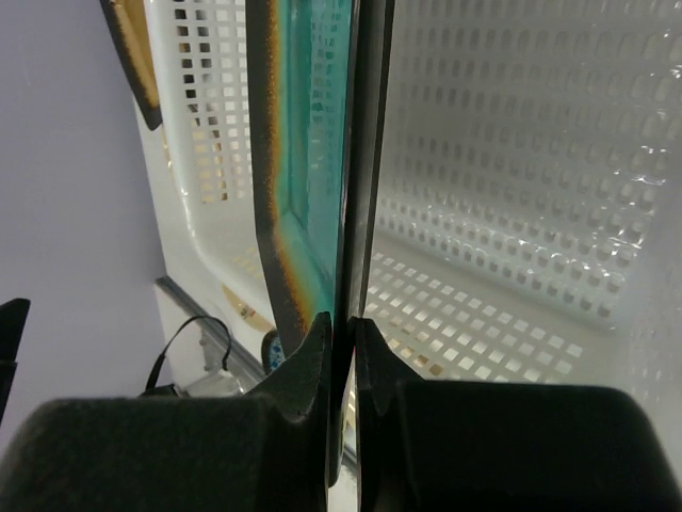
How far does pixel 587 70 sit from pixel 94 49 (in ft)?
2.21

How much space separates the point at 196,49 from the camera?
0.975ft

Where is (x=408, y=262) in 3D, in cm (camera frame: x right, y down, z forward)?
(4.7, 0.3, 31.6)

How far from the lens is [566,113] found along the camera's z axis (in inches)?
8.26

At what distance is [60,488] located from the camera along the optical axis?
0.098 ft

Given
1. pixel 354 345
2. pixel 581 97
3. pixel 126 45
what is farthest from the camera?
pixel 126 45

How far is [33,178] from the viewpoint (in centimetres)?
62.2

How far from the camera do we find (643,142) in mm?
191

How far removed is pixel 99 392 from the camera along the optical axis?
84.4cm

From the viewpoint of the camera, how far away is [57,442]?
0.03 m

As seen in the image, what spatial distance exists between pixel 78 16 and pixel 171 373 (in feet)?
2.32

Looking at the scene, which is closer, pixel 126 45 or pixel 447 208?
pixel 447 208

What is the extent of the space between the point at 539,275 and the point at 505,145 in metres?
0.08

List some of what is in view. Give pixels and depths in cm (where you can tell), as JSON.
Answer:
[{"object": "teal square plate", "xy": [309, 160]}, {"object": "plastic bin", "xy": [510, 192], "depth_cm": 24.5}]

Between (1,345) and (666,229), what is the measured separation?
0.52 meters

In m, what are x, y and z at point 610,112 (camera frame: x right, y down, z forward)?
(0.125, -0.069, 0.196)

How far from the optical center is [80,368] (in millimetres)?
794

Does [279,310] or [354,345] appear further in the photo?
[279,310]
